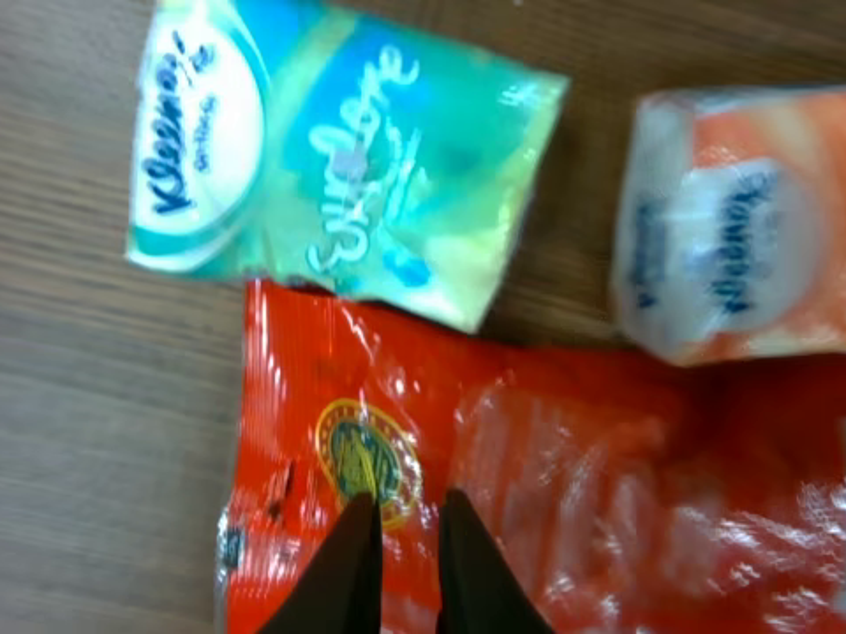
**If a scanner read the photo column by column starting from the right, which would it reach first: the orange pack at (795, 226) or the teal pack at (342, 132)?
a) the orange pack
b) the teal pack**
a

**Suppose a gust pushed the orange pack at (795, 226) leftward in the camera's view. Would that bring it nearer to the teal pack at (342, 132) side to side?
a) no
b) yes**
b

